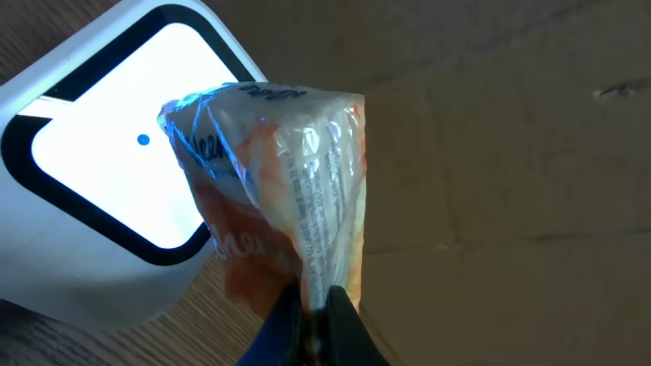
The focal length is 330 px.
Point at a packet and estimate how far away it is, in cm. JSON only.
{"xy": [268, 141], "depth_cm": 7.0}
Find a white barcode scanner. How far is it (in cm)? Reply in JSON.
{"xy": [107, 247], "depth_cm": 11.0}
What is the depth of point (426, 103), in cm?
20.1
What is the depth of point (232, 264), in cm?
9.5
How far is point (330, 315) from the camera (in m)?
0.074
